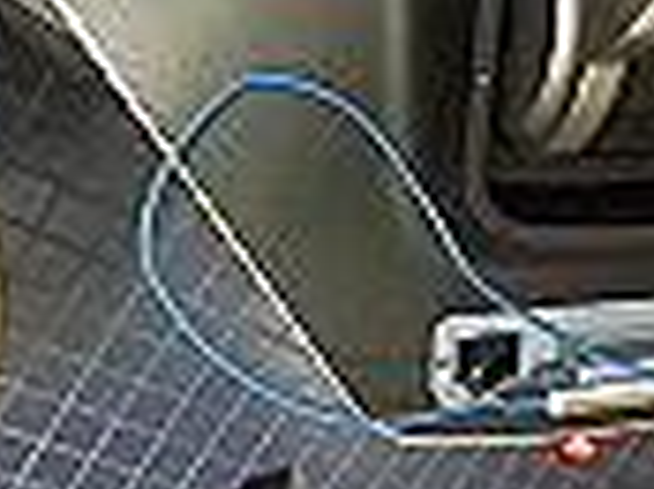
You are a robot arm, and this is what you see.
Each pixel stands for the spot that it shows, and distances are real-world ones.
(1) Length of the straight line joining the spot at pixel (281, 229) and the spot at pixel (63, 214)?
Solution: 37.6 cm
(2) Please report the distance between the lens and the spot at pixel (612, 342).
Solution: 38.7 cm
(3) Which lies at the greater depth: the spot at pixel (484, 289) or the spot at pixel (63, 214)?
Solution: The spot at pixel (63, 214)
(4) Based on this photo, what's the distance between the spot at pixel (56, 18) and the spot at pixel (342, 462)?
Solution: 61.5 cm
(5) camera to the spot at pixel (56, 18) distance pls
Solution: 31.6 cm
